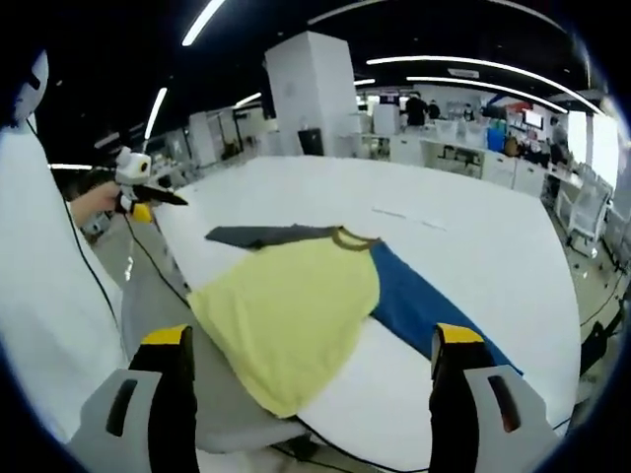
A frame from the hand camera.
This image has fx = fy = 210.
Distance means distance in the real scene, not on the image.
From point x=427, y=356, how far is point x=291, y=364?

8.3 inches

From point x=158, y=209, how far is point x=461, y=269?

65.8 inches

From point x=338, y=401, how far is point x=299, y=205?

26.2 inches

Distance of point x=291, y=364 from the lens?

11.1 inches

